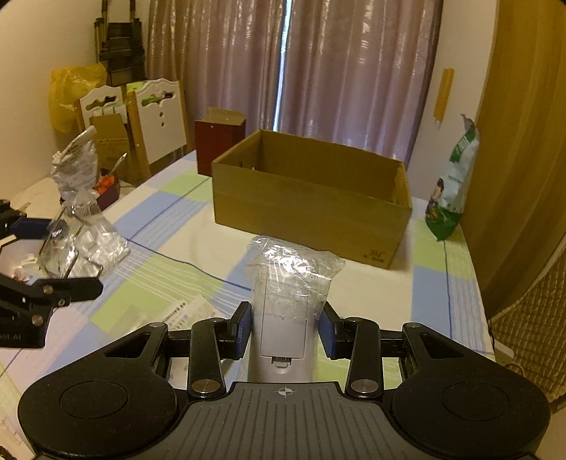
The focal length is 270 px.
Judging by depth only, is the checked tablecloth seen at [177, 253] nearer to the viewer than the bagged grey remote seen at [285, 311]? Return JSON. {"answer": false}
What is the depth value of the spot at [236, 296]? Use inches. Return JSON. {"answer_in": 15.0}
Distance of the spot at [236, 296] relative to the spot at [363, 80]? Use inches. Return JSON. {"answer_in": 53.8}
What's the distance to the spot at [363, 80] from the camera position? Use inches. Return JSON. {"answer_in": 49.8}
